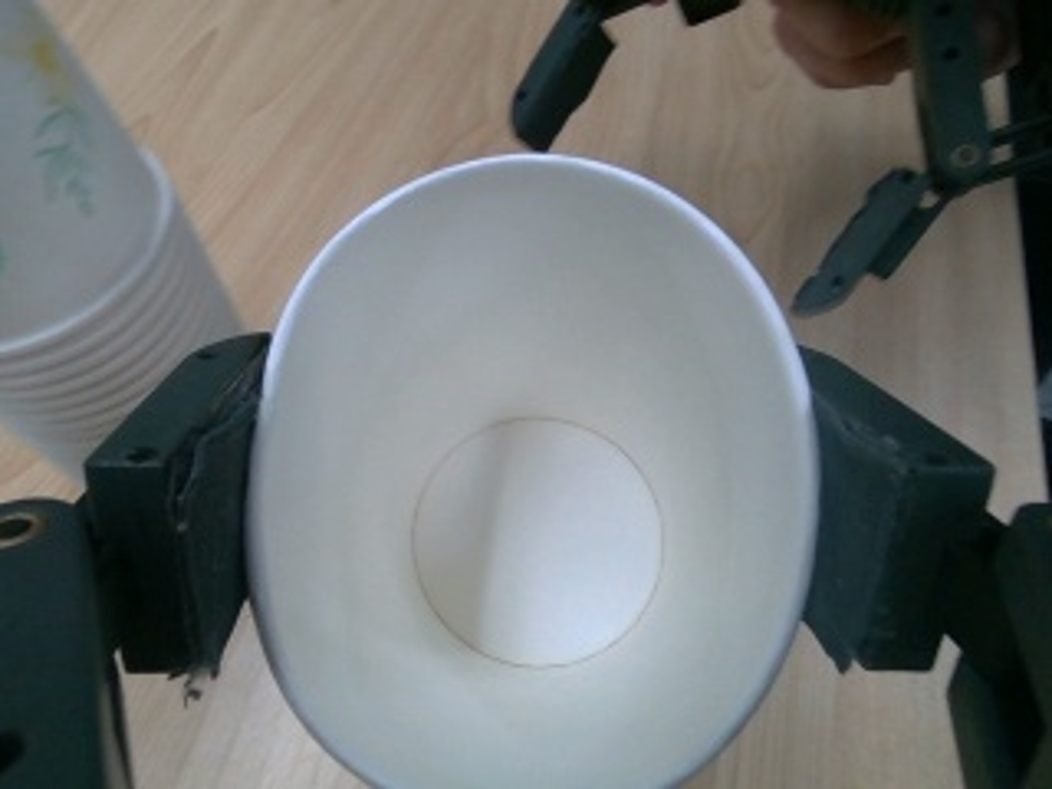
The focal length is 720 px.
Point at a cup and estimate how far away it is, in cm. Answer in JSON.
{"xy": [530, 478], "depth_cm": 11.4}
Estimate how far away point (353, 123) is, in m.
0.332
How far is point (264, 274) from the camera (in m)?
0.288
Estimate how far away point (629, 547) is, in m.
0.107
